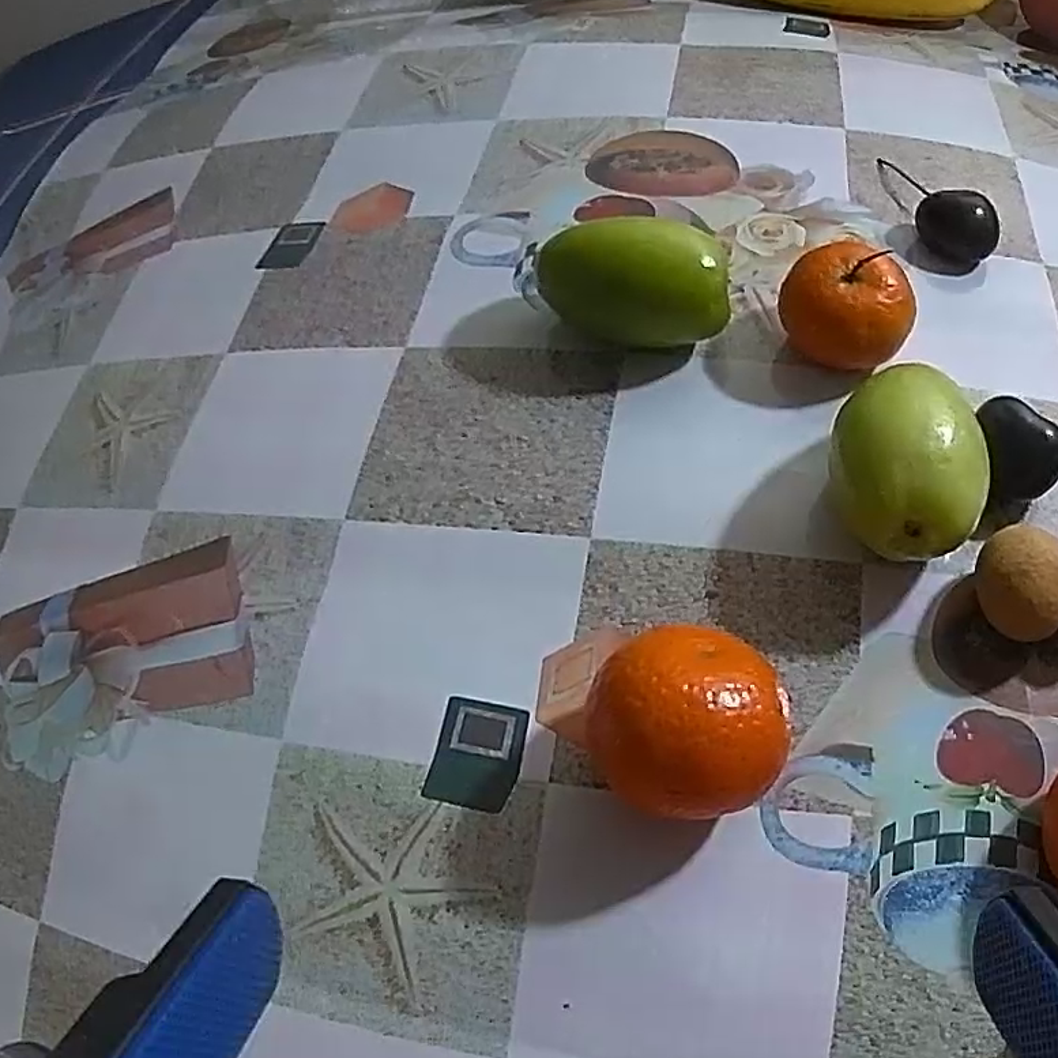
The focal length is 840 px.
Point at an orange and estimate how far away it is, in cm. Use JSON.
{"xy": [685, 718], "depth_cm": 15.2}
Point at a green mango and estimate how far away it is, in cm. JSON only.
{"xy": [632, 282], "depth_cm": 20.3}
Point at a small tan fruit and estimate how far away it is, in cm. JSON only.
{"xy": [1026, 576], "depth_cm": 17.0}
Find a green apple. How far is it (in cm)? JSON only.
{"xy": [904, 466], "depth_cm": 16.8}
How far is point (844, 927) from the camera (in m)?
0.165
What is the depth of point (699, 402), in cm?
22.0
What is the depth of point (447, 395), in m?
0.227
